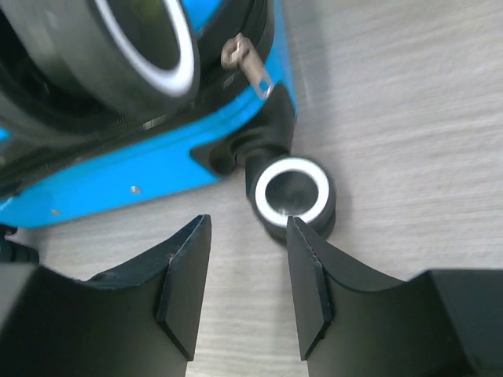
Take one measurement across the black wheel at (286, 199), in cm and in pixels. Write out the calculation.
Physical size ≈ 5.3 cm
Endpoints: (252, 204), (336, 192)
Size in the image = √((336 - 252)² + (204 - 192)²) = 85 px
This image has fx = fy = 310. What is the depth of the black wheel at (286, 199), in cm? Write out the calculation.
Depth = focal length × physical size / size in the image = 310 × 5.3 / 85 = 19.3 cm
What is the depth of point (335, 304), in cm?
6.7
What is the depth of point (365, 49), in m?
0.27
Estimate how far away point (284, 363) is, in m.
0.20
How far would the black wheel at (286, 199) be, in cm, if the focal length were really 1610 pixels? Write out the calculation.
Depth = focal length × physical size / size in the image = 1610 × 5.3 / 85 = 100.4 cm
